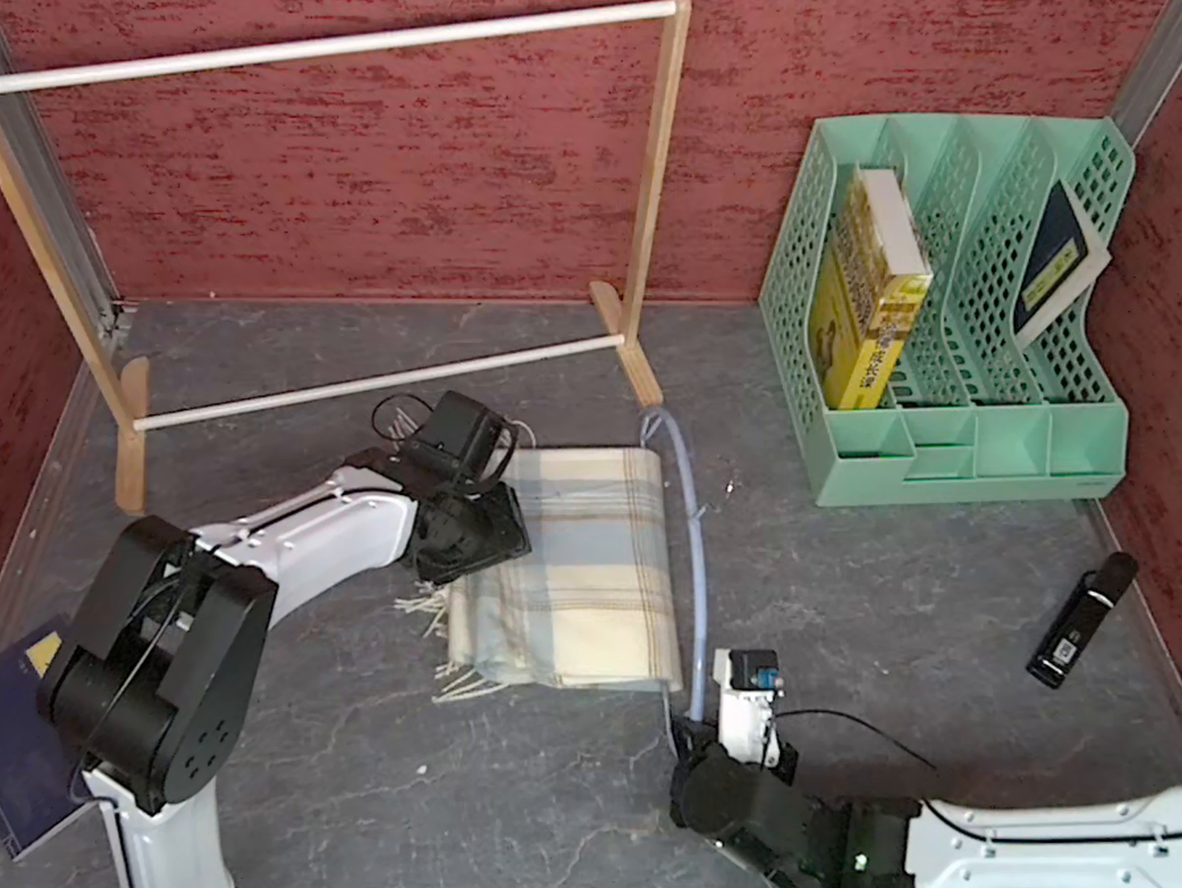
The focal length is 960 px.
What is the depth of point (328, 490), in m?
0.644
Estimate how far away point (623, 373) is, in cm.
116.1
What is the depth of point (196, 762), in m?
0.501
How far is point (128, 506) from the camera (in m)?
1.031
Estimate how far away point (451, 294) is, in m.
1.273
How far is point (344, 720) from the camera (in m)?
0.893
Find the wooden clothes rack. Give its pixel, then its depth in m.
(138, 425), 1.082 m
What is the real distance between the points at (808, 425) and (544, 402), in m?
0.305
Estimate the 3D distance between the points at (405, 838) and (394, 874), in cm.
2.9
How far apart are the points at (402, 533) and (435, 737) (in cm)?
30.5
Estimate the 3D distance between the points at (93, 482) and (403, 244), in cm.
45.6
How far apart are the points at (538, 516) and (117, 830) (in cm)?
51.5
